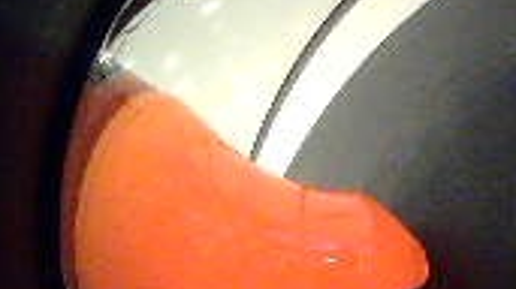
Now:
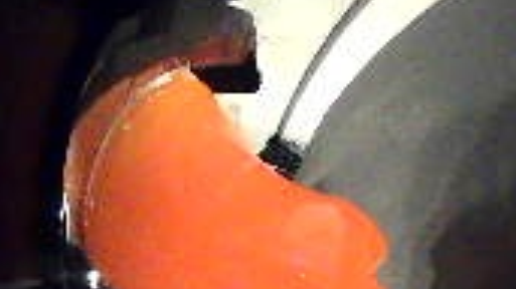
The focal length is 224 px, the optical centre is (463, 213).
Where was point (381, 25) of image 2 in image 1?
[304, 110]
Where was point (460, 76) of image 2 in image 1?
[329, 170]
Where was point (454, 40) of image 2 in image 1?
[337, 130]
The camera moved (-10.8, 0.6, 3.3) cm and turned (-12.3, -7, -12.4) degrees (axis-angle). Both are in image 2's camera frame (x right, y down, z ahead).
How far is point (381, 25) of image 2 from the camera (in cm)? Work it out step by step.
In image 1: (304, 110)
Lens distortion: too large to triangulate
Depth by eye: about 52.7 cm
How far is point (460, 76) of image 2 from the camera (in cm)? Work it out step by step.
In image 1: (329, 170)
Lens distortion: too large to triangulate
Depth by eye: about 20.8 cm
